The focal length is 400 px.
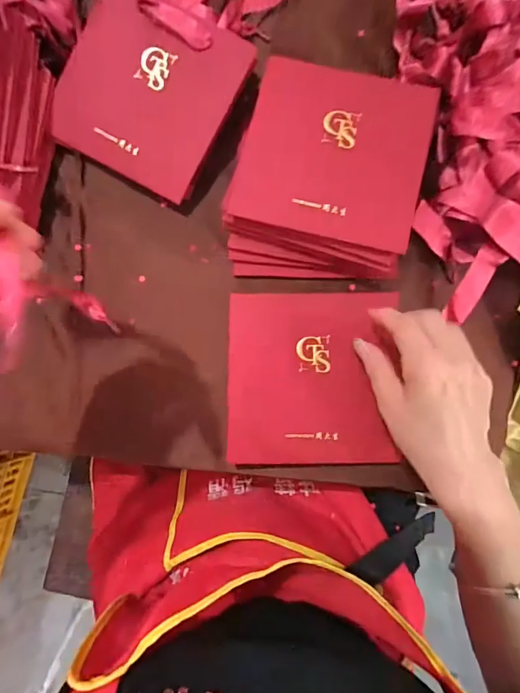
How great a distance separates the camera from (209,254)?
1.149 ft

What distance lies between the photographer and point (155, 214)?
1.163 feet

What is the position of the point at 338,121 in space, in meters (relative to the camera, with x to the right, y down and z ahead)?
(0.062, -0.177, 0.317)

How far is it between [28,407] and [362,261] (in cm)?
29.9

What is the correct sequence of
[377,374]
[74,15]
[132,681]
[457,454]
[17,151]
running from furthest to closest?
1. [74,15]
2. [17,151]
3. [377,374]
4. [457,454]
5. [132,681]

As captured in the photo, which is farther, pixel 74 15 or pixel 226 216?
pixel 74 15

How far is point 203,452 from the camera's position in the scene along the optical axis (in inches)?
13.08

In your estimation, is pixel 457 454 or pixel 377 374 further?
pixel 377 374

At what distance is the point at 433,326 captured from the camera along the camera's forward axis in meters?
0.28

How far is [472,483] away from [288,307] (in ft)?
0.59

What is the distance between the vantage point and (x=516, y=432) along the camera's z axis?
35.8cm

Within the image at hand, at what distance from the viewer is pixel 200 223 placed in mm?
353

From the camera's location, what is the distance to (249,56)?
1.060 feet

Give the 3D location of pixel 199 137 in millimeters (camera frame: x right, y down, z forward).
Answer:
(-51, -173, 334)

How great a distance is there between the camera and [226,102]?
1.080ft

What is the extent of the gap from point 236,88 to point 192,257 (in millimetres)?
141

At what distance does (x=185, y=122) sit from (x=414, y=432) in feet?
0.98

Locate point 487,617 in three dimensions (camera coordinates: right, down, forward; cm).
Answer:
(15.7, 18.8, 27.8)

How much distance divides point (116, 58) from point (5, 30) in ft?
0.26

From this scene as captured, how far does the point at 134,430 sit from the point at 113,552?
0.524 ft

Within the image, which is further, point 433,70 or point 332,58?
point 332,58

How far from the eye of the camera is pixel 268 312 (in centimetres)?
33.4

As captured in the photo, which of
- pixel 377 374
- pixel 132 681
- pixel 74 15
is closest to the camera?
pixel 132 681
